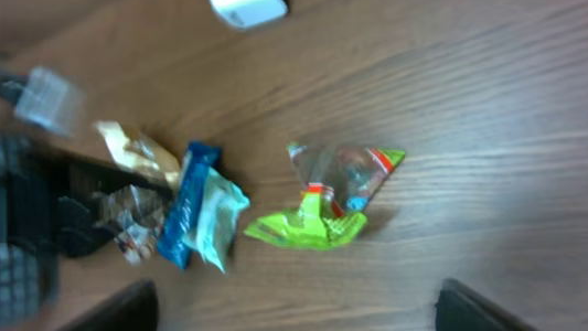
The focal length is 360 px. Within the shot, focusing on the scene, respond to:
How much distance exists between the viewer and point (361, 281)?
16.34 inches

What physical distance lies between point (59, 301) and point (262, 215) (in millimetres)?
525

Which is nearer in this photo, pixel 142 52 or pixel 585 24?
pixel 585 24

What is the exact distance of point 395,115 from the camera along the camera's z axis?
1.327 feet

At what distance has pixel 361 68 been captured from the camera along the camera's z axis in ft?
1.401

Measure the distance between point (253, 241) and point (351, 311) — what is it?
158 mm

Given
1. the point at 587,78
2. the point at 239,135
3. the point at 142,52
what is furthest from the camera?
the point at 142,52

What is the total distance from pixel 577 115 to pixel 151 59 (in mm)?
593

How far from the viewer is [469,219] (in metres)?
0.363

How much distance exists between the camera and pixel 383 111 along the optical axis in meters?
0.412

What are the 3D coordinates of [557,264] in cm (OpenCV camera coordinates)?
(24.4, 9.1, 32.6)

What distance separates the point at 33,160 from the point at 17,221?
0.142 feet

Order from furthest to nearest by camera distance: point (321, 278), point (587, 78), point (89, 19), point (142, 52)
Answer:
1. point (89, 19)
2. point (142, 52)
3. point (321, 278)
4. point (587, 78)

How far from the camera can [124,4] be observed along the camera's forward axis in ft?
2.144

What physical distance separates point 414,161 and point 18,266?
0.709 m

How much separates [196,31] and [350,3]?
0.830 feet

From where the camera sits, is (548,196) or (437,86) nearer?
(548,196)

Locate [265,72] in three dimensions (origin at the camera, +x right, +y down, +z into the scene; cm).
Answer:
(-3.9, -12.8, 49.4)

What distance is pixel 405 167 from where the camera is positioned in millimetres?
397

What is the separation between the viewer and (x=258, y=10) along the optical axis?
467 mm

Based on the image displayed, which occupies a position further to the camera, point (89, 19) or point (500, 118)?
point (89, 19)

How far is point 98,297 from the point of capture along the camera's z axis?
651 mm

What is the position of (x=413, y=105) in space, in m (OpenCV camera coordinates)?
(0.133, -0.067, 0.396)
